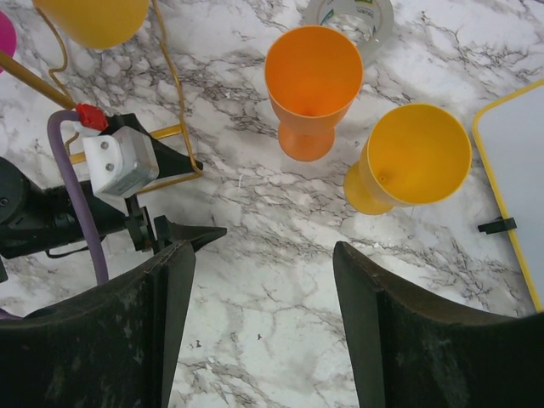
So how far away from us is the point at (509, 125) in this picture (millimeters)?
378 millimeters.
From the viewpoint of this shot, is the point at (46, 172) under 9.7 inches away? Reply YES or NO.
NO.
